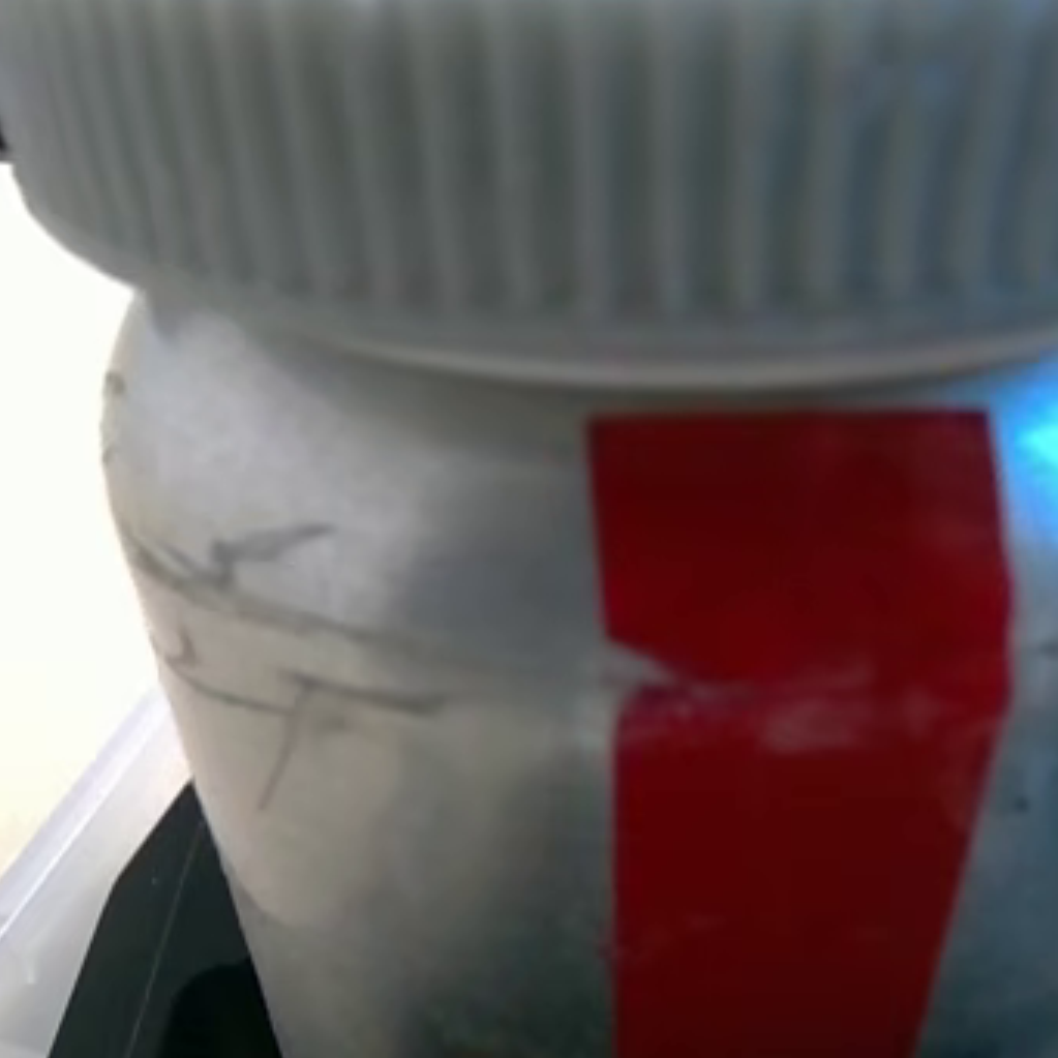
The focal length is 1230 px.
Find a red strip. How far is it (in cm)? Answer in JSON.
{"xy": [802, 563], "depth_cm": 4.9}
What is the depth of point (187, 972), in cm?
8.3
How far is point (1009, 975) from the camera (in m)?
0.063
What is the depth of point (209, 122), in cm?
4.6
